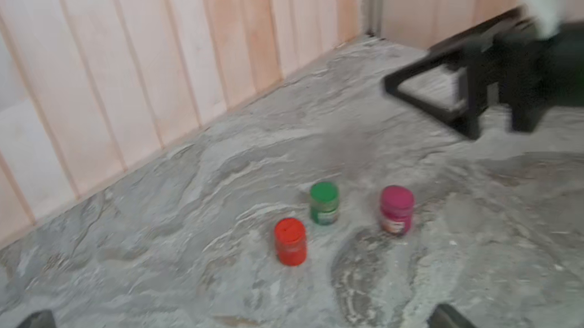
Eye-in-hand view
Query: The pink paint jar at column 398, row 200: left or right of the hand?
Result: Right
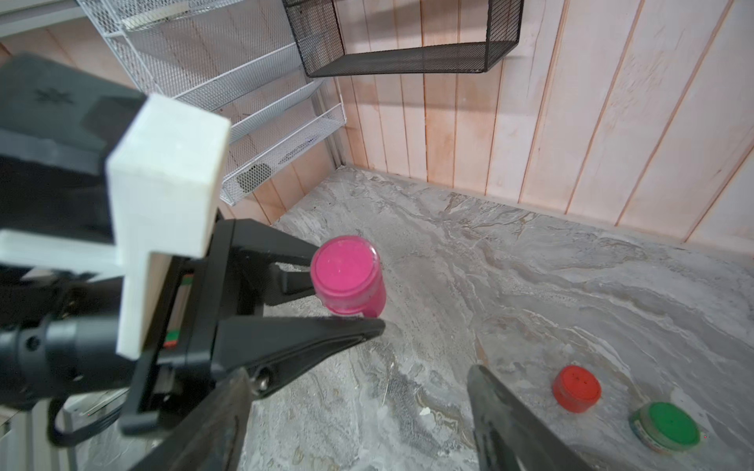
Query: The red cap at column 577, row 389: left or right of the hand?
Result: Right
